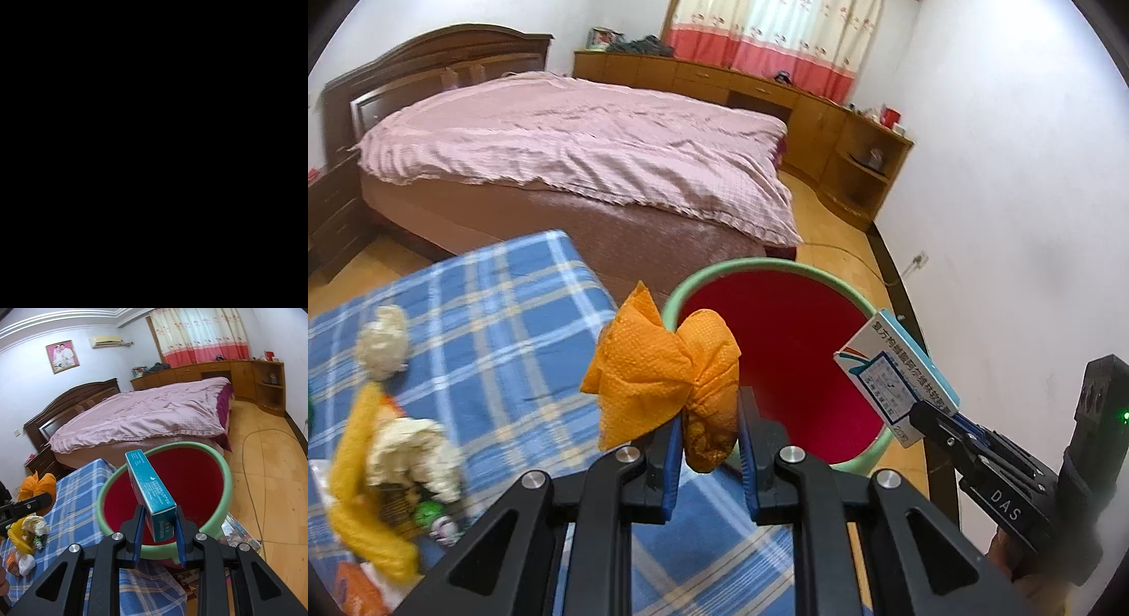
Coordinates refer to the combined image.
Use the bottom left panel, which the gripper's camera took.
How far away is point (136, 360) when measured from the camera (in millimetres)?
3099

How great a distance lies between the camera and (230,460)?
1065mm

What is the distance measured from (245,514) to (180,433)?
1.933 feet

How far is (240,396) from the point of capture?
211.3 centimetres

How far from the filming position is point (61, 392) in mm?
1877

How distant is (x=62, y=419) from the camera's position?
1874 millimetres

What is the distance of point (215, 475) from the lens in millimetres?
255

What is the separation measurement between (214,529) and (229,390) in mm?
1933

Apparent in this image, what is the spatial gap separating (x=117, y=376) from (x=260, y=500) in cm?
339.5

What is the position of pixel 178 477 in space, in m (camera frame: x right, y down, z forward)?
(0.063, 0.038, 0.358)

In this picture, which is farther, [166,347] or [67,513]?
[166,347]

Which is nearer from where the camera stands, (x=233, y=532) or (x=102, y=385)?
(x=233, y=532)

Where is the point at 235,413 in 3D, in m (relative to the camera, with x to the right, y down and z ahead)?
(1.158, -0.716, 1.780)

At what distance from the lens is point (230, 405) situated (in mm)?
1493

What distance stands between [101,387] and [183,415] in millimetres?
2512

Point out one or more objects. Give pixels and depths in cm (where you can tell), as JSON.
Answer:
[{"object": "teal-and-white carton", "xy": [151, 495], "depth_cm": 10.7}, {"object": "red bin", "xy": [225, 478], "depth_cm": 19.9}, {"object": "small orange box", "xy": [12, 563]}]

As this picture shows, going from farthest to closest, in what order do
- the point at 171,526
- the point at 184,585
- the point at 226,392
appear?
the point at 226,392 > the point at 184,585 > the point at 171,526

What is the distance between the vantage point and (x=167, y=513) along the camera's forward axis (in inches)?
3.83
